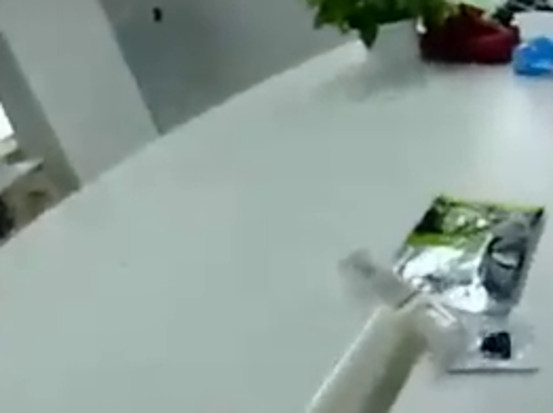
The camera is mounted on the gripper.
Looking at the point at <389, 180> and the point at <210, 203>, the camera sits closer to the point at <389, 180>.
The direct distance between the point at <17, 186> and the point at <408, 140> works out to 280cm.
The camera is separated from the point at <134, 256> by 57cm.
